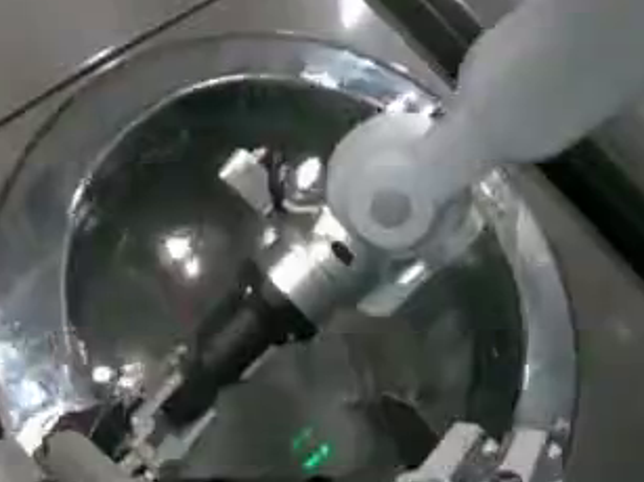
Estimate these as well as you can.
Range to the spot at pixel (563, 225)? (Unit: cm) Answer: 75.5 centimetres
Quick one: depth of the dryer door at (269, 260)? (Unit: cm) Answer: 44.4 centimetres
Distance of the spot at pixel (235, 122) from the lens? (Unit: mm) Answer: 686 millimetres
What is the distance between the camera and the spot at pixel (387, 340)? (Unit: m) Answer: 0.683 metres
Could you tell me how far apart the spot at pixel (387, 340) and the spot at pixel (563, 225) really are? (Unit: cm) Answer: 22.8 centimetres
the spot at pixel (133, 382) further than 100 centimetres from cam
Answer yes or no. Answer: no
